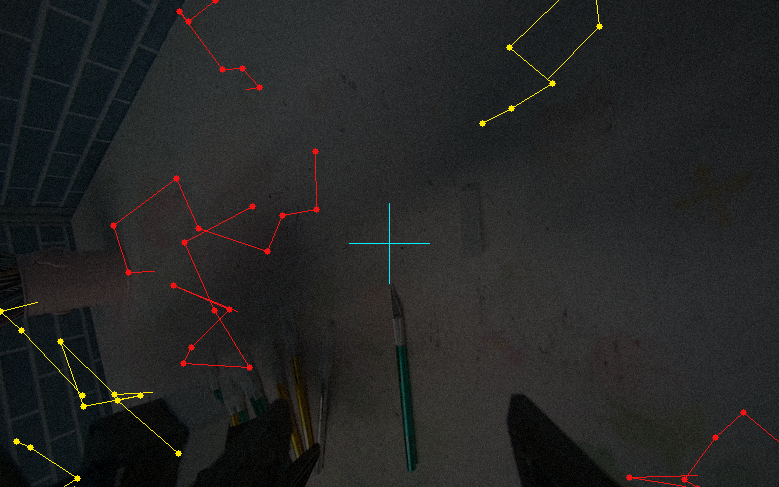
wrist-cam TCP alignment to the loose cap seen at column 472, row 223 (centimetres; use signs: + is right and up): +5.1, +2.3
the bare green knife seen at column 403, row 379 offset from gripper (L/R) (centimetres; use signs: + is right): +0.7
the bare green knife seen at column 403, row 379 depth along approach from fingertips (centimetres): 8.9
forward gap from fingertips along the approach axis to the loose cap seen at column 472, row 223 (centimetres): 10.6
